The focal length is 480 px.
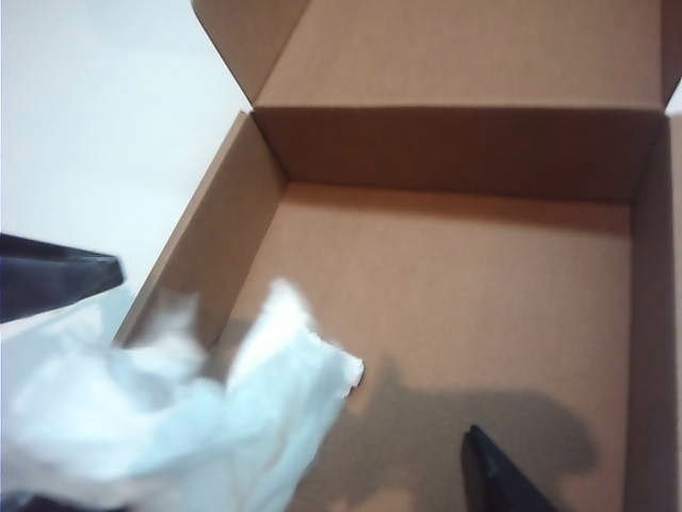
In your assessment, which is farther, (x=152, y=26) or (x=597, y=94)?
(x=152, y=26)

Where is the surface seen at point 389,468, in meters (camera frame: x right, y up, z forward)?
(0.018, -0.089, 0.203)

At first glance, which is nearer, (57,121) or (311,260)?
(311,260)

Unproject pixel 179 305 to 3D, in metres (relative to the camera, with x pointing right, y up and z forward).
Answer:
(-0.080, -0.024, 0.231)

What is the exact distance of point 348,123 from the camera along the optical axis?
0.807ft

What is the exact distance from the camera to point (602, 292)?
0.21 metres

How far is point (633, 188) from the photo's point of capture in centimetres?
22.3

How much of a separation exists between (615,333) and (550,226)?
0.195ft

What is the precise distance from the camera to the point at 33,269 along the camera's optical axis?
5.28 inches

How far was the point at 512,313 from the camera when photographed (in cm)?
22.2

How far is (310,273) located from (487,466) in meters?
0.19

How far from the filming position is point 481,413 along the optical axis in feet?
0.67

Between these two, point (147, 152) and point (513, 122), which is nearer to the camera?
point (513, 122)

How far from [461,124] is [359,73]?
0.207ft

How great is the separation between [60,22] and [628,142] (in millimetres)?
585

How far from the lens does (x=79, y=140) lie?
0.40 meters

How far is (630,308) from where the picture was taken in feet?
0.68

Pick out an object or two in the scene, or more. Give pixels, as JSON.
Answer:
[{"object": "hanging wad", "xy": [161, 417]}]
